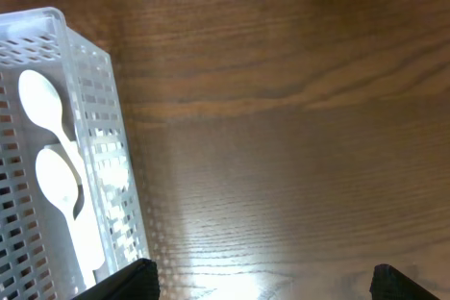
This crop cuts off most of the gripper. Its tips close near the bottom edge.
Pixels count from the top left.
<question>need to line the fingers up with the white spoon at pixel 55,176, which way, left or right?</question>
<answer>Left</answer>
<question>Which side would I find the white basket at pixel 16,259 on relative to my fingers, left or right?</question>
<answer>Left</answer>
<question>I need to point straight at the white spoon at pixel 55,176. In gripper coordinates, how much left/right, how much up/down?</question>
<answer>Left 20.7 centimeters and down 6.1 centimeters</answer>
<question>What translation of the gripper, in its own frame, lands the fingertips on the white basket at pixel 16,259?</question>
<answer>Left 23.3 centimeters, down 12.5 centimeters and forward 15.8 centimeters</answer>
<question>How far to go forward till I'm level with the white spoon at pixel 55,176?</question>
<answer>20.5 centimeters</answer>
